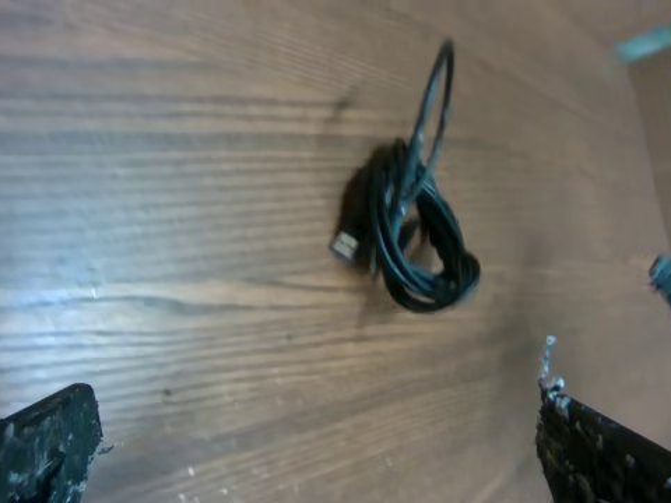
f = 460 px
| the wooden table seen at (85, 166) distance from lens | 0.191 metres |
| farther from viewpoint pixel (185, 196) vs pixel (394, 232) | pixel (394, 232) |
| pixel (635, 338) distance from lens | 0.610 metres |
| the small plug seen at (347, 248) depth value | 0.278 metres |
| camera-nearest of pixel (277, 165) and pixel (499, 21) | pixel (277, 165) |
